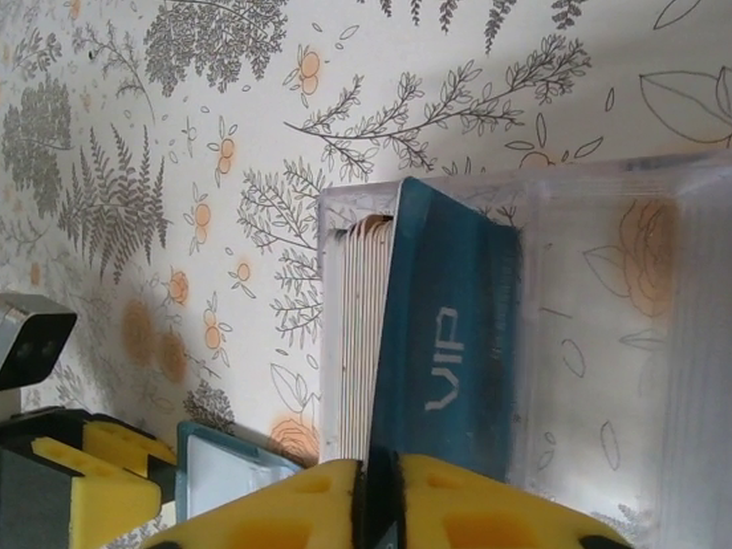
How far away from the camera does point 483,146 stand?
0.159m

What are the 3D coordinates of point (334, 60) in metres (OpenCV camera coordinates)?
(-0.012, -0.081, 0.197)

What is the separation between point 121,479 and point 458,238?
7.98 inches

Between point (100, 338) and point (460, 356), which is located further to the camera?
point (100, 338)

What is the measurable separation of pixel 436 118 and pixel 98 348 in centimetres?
28.7

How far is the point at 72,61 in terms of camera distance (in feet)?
1.168

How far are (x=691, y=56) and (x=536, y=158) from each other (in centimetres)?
4.3

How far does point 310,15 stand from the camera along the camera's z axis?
0.205 m

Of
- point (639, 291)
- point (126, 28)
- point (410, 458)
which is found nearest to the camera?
point (410, 458)

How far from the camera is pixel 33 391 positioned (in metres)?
0.435

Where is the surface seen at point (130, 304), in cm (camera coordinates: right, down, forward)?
(-14.3, 1.8, 31.4)

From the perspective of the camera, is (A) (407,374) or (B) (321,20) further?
(B) (321,20)

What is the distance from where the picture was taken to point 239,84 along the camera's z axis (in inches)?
9.29

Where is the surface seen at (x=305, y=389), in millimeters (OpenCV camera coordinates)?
(-25, 48, 215)

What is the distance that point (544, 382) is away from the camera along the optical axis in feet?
0.488

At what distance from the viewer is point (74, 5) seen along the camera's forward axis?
34.9 cm

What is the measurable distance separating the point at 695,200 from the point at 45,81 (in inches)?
17.08

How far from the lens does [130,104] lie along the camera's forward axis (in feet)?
0.996

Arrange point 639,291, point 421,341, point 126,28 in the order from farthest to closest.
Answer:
point 126,28
point 639,291
point 421,341

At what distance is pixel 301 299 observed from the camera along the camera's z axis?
8.43 inches

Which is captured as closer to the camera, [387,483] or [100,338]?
[387,483]

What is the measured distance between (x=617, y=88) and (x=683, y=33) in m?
0.018

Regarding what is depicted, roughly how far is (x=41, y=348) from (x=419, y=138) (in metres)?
0.220
